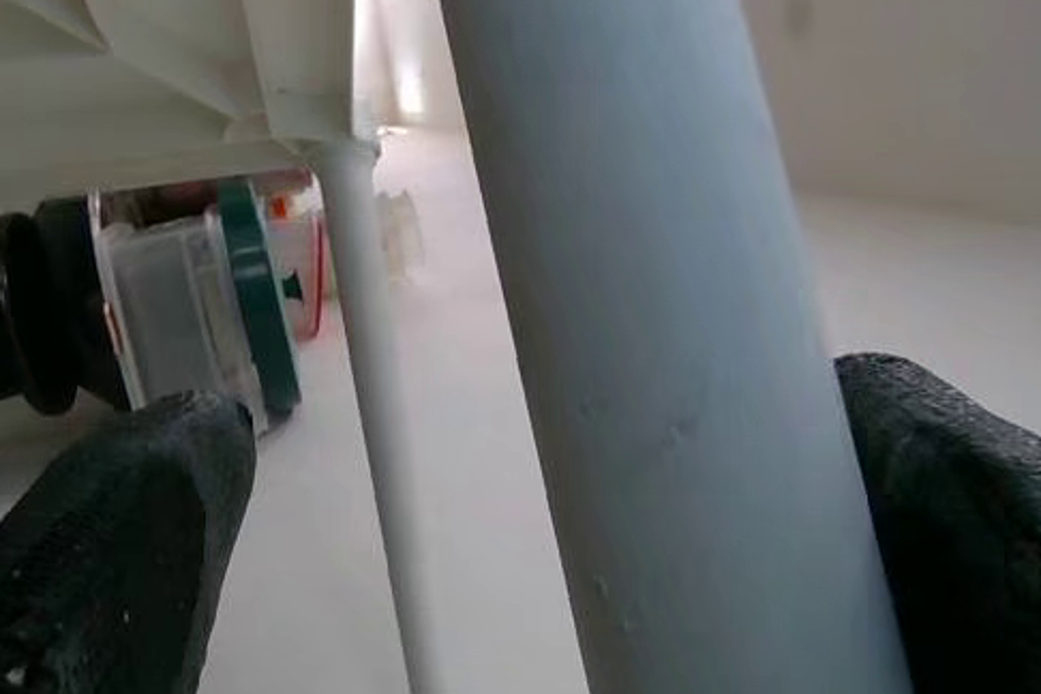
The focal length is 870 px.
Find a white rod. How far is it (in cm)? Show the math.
Position in the image: (735, 622)
Edges: (519, 358), (809, 289)
Apparent size = √((809 − 519)² + (358 − 289)²) = 298 px
True size ≈ 2.5 cm
Depth = focal length × true size / apparent size = 870 × 2.5 / 298 = 7.3 cm
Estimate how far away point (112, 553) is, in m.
0.068
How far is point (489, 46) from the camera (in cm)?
7.1
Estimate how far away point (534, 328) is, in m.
0.073
